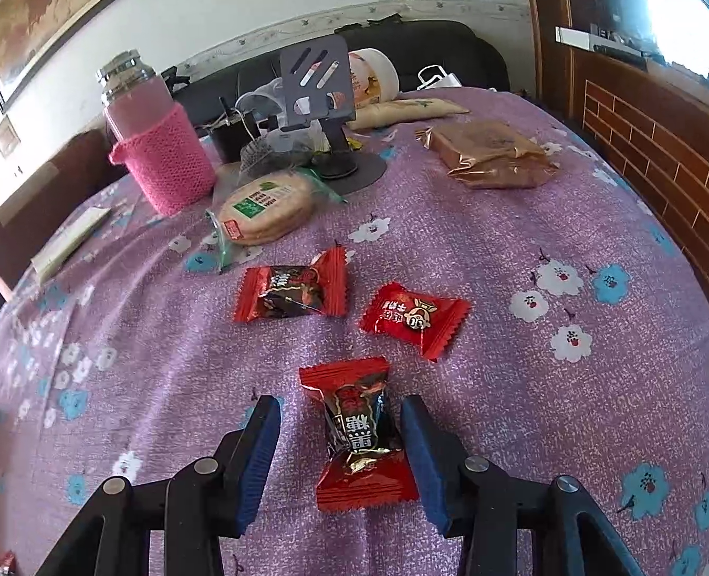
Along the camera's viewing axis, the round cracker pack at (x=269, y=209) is 8.7 inches out.
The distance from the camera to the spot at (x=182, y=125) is 9.9 inches.
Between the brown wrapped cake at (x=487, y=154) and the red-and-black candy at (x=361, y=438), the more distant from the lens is the brown wrapped cake.
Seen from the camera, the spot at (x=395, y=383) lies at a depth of 5.0 inches.
